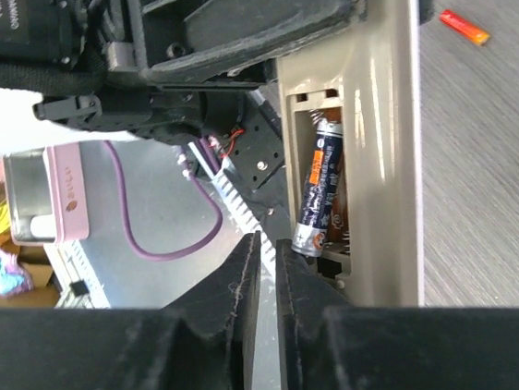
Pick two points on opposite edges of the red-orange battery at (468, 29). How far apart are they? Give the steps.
Real span: about 4.5 cm
Edge pixels: (441, 13), (487, 41)
Apparent span = sqrt((487 - 441)^2 + (41 - 13)^2) = 54 px
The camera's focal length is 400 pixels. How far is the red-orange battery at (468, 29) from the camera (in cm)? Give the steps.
Depth = focal length * real span / apparent span = 400 * 4.5 / 54 = 33.3 cm
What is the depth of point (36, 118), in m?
0.30
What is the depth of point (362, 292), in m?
0.12
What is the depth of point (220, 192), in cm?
50.3
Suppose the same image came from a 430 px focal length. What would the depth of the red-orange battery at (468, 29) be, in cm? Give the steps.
Depth = focal length * real span / apparent span = 430 * 4.5 / 54 = 35.8 cm
